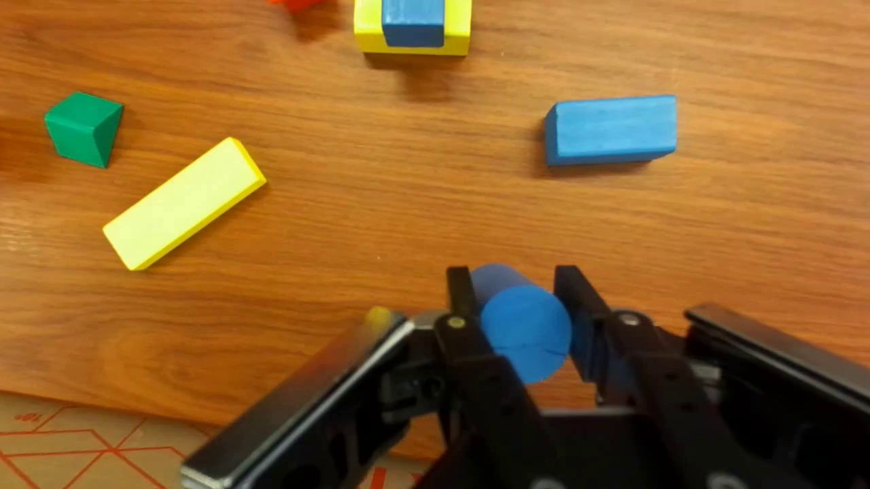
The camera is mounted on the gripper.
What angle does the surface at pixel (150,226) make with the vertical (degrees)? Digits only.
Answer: 87
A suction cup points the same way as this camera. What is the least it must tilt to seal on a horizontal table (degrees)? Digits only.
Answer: 3
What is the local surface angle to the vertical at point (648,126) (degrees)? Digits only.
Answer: 89
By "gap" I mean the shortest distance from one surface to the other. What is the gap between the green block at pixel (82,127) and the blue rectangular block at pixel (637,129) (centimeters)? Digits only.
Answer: 24.6
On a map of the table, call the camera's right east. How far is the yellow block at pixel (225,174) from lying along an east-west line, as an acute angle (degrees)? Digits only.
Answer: 35
